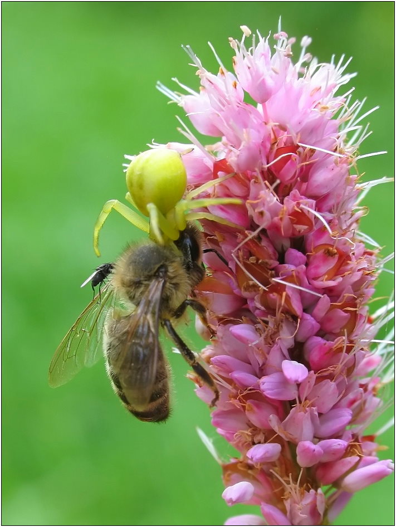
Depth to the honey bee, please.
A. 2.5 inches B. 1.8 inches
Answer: A.
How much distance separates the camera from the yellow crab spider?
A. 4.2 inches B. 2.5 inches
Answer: B.
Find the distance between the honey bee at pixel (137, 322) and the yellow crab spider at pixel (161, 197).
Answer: 0.3 inches
